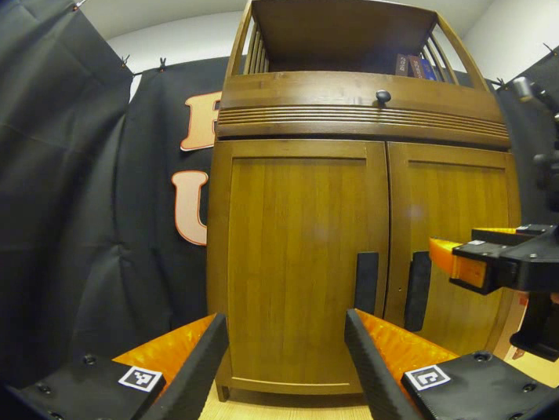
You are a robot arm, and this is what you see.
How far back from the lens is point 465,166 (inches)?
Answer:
approximately 13.0 in
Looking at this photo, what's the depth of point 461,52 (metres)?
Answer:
approximately 0.370 m
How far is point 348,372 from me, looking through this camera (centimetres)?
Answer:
approximately 33.8 cm
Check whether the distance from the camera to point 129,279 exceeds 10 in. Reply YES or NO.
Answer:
YES
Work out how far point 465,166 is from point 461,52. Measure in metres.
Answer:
approximately 0.382 m
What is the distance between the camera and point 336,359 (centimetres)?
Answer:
approximately 34.2 cm
